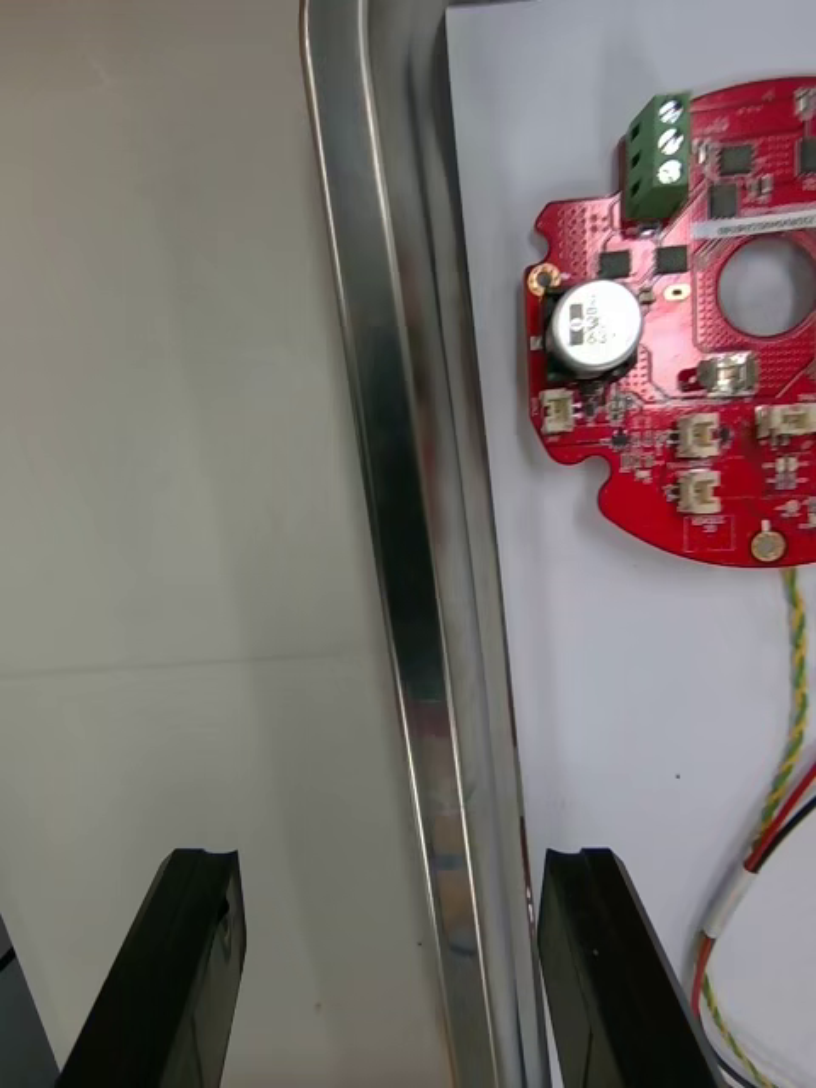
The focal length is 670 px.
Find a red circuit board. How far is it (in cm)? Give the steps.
Position in the image: (672, 385)
Edges: (669, 94), (669, 553)
Size in the image = 553 - 94 = 459 px
Actual size ≈ 8.2 cm
Distance from the camera = focal length * actual size / size in the image = 670 * 8.2 / 459 = 12.0 cm
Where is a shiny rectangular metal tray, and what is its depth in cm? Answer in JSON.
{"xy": [400, 510], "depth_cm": 12.6}
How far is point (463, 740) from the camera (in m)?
0.14
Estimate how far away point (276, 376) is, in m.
0.15
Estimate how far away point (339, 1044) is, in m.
0.21
